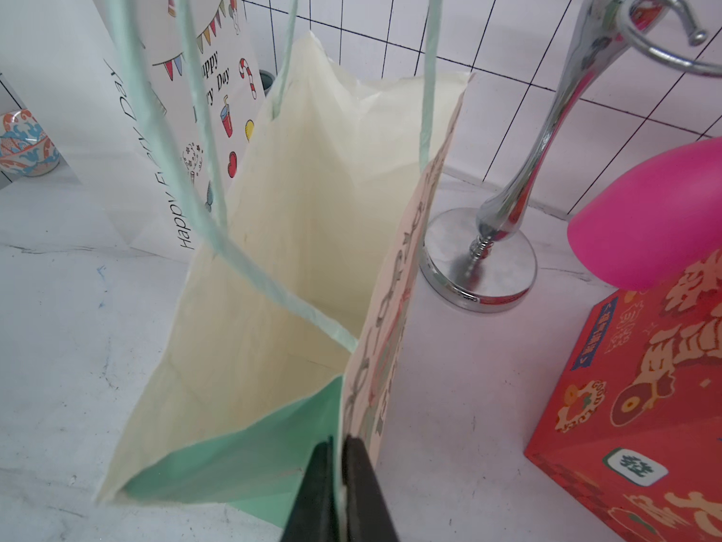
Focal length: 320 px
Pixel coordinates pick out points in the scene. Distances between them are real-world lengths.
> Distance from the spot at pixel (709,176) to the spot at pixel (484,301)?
Approximately 0.208 meters.
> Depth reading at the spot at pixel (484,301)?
Approximately 0.393 meters.
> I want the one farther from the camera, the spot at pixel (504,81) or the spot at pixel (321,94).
The spot at pixel (504,81).
